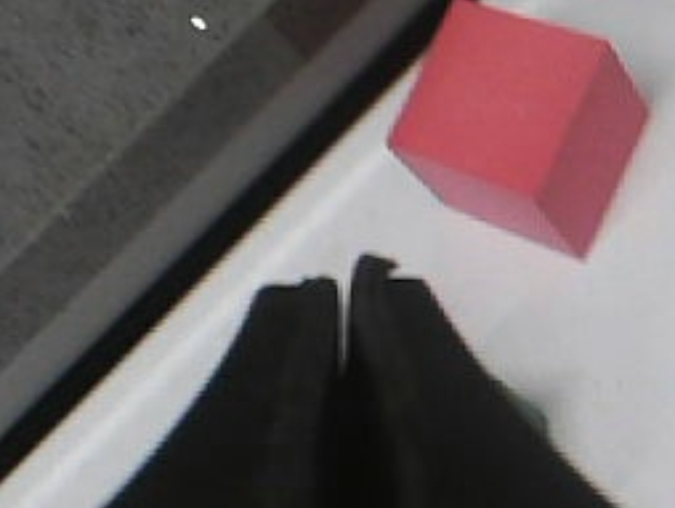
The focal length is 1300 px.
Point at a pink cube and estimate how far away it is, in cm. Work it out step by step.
Location: (516, 126)
Edges: (420, 75), (623, 166)
Size in pixels = √((623 - 420)² + (166 - 75)²) = 222 px
Actual size ≈ 7.8 cm
Distance = focal length × actual size / size in pixels = 1300 × 7.8 / 222 = 45.7 cm
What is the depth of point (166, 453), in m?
0.09
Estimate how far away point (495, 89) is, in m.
0.44
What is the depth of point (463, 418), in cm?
9.2
